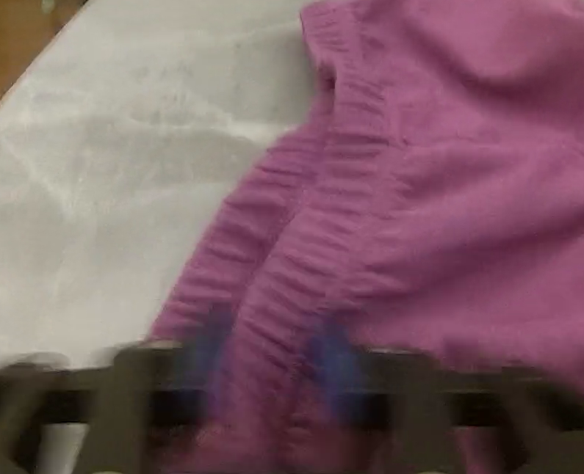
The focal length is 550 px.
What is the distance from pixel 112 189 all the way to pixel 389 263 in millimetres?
114

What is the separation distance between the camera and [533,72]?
192mm

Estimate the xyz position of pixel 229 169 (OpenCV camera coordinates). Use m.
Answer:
(-0.024, -0.026, 0.209)

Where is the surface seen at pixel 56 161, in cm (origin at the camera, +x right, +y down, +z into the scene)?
(-10.2, -3.1, 21.6)

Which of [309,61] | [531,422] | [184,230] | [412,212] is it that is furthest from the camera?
[309,61]

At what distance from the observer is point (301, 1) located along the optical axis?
31.7 centimetres

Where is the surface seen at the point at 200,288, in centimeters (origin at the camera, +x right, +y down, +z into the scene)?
(-2.7, 1.5, 15.7)

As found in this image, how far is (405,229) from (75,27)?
0.868 ft

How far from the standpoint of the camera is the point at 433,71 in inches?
8.23

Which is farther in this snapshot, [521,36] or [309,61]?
[309,61]

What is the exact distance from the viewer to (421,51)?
0.213m

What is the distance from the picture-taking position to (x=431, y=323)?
14.6 centimetres

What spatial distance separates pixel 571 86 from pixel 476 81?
4.0cm

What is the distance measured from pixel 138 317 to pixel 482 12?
18.8 cm

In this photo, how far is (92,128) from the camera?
23.0cm

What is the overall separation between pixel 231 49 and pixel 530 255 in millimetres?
194

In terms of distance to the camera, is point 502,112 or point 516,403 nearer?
point 516,403

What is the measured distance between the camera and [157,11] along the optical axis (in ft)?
1.031

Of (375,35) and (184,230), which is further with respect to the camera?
(375,35)

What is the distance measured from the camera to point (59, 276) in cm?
17.3

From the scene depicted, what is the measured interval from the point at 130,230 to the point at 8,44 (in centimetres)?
156.5

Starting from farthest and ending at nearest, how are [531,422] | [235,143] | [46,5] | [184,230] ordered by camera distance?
1. [46,5]
2. [235,143]
3. [184,230]
4. [531,422]

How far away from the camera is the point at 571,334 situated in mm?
132
